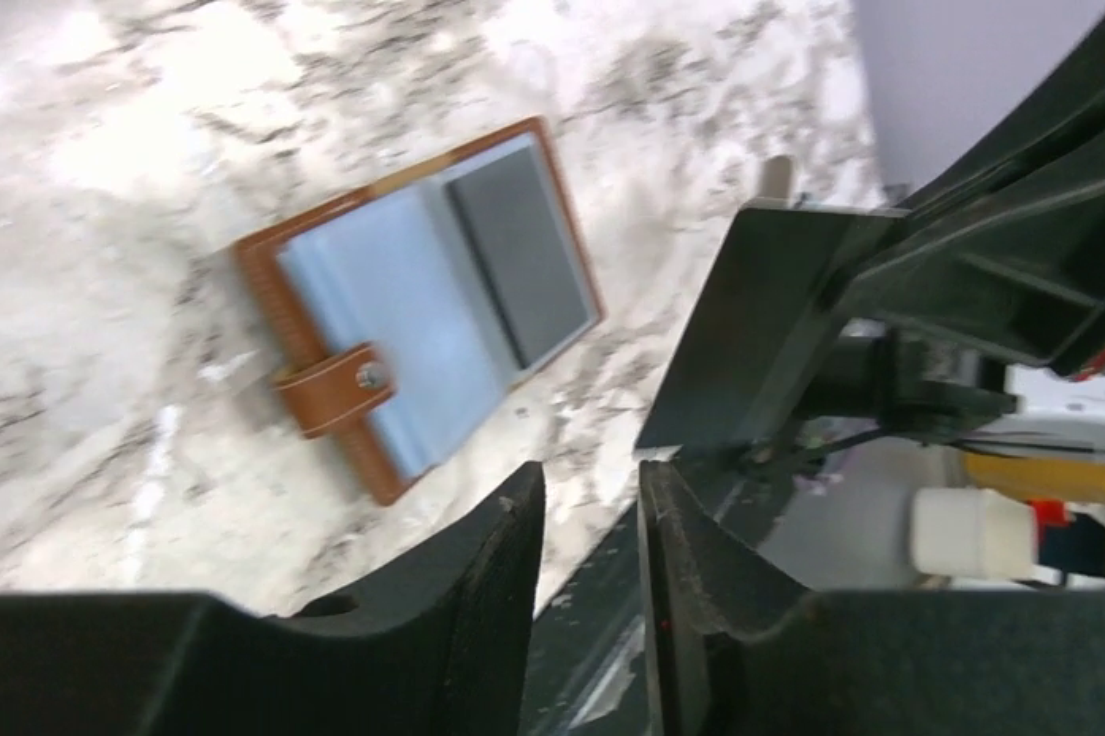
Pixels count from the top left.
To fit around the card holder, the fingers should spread 9.9cm.
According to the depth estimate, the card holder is 25.8cm from the camera.
